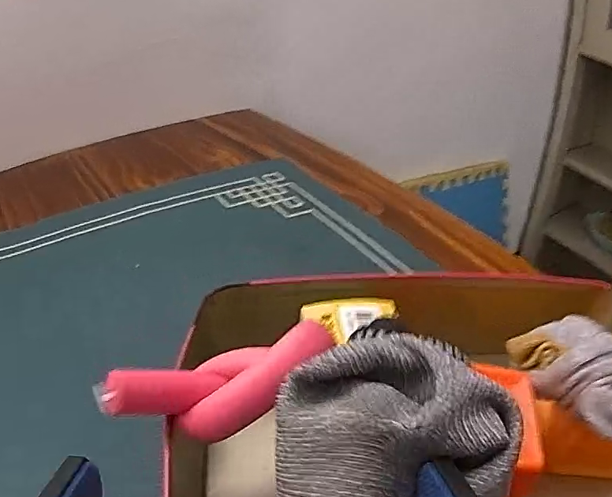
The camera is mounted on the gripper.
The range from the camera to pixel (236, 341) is 24 centimetres.
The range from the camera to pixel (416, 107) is 89 centimetres.
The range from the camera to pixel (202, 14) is 59 centimetres.
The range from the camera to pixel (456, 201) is 105 centimetres.
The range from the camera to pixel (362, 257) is 36 centimetres.
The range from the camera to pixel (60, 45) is 50 centimetres.
